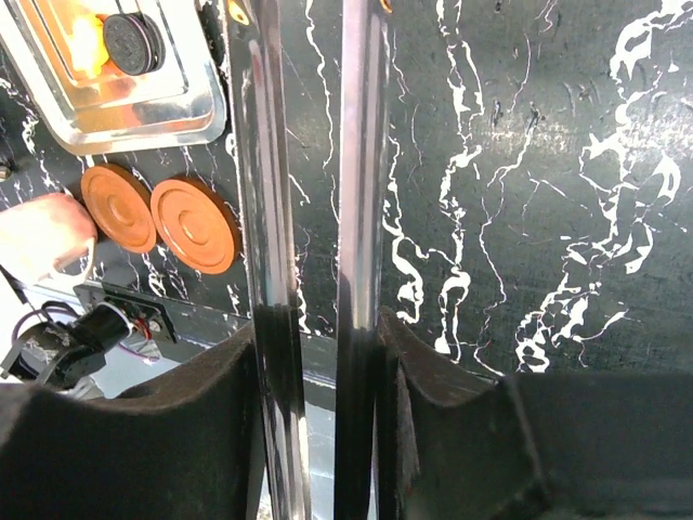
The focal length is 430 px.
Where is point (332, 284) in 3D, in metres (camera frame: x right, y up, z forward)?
(-0.014, -0.019, 0.406)

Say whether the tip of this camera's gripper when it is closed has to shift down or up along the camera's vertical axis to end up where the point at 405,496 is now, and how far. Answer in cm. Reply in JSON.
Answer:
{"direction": "down", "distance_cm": 2.5}

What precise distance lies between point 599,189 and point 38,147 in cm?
58.7

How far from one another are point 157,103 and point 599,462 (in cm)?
42.8

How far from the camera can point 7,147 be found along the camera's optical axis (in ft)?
1.759

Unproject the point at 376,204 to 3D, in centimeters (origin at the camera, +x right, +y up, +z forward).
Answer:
(0.6, 1.2, 8.8)

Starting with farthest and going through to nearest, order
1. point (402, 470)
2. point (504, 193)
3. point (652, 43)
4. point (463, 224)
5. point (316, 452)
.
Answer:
point (316, 452) → point (463, 224) → point (504, 193) → point (652, 43) → point (402, 470)

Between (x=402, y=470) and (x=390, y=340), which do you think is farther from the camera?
(x=390, y=340)

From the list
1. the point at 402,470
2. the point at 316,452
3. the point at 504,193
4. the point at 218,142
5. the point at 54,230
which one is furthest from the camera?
the point at 316,452

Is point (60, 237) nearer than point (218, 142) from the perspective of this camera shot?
No

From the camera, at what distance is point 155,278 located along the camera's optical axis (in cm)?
54.3

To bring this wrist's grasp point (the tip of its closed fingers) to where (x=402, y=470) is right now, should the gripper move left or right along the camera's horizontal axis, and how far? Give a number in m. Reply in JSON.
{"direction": "right", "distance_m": 0.018}

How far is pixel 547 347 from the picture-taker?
0.336 metres

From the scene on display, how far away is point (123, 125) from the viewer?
1.363 ft

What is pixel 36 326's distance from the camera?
1.757 feet

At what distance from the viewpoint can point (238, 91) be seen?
0.250 ft

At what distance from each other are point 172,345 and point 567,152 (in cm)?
56.5

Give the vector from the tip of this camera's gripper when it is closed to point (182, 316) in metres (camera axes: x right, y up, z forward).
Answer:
(-0.212, -0.054, 0.418)

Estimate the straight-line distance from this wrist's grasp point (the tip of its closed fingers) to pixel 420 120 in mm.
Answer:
186

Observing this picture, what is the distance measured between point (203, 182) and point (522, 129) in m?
0.289

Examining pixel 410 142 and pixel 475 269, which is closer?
pixel 410 142

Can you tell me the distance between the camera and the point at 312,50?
0.958 feet

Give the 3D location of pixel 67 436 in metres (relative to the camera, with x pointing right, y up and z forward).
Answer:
(-0.025, -0.015, 0.037)

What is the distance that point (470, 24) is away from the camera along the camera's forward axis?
24.3 centimetres

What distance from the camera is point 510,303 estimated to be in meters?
0.330

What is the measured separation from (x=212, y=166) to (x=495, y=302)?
276 millimetres

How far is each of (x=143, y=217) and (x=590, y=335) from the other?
17.56 inches
